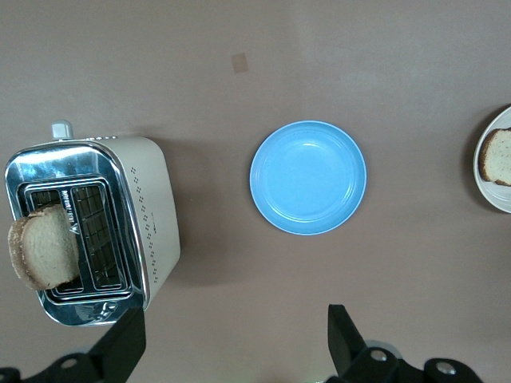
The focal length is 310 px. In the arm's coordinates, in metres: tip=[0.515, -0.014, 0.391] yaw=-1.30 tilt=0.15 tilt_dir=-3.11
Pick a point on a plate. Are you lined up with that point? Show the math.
Plate: at (307, 171)
Where the gripper would land: (259, 180)
Gap right in the image ≈ 0.084 m
Gap up in the image ≈ 0.013 m
Image right, in the arm's axes = (cos(yaw), sin(yaw)) = (cos(-1.30), sin(-1.30)) = (0.267, -0.964)
Image up, in the arm's axes = (-sin(yaw), cos(yaw)) = (0.964, 0.267)
Move = gap right · image right + gap up · image up = 0.084 · (0.267, -0.964) + 0.013 · (0.964, 0.267) = (0.035, -0.078) m
Target = tip + move = (0.515, -0.014) + (0.035, -0.078) = (0.550, -0.092) m
Distance to move = √(0.035² + (-0.078)²) = 0.085 m
Lined up (within 0.02 m)? 0.085 ≥ 0.02, so no
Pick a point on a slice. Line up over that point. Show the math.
Slice: at (43, 247)
Where the gripper would land: (259, 180)
Gap right in the image ≈ -0.257 m
Gap up in the image ≈ -0.044 m
Image right, in the arm's axes = (cos(yaw), sin(yaw)) = (cos(-1.30), sin(-1.30)) = (0.267, -0.964)
Image up, in the arm's axes = (-sin(yaw), cos(yaw)) = (0.964, 0.267)
Move = gap right · image right + gap up · image up = -0.257 · (0.267, -0.964) + (-0.044) · (0.964, 0.267) = (-0.111, 0.236) m
Target = tip + move = (0.515, -0.014) + (-0.111, 0.236) = (0.404, 0.222) m
Distance to move = √((-0.111)² + 0.236²) = 0.261 m
Lined up before moving (within 0.02 m)? 0.261 ≥ 0.02, so no
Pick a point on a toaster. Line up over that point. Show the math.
Toaster: at (108, 181)
Where the gripper would land: (259, 180)
Gap right in the image ≈ -0.178 m
Gap up in the image ≈ 0.032 m
Image right, in the arm's axes = (cos(yaw), sin(yaw)) = (cos(-1.30), sin(-1.30)) = (0.267, -0.964)
Image up, in the arm's axes = (-sin(yaw), cos(yaw)) = (0.964, 0.267)
Move = gap right · image right + gap up · image up = -0.178 · (0.267, -0.964) + 0.032 · (0.964, 0.267) = (-0.017, 0.180) m
Target = tip + move = (0.515, -0.014) + (-0.017, 0.180) = (0.498, 0.166) m
Distance to move = √((-0.017)² + 0.180²) = 0.181 m
Lined up before moving (within 0.02 m)? 0.181 ≥ 0.02, so no
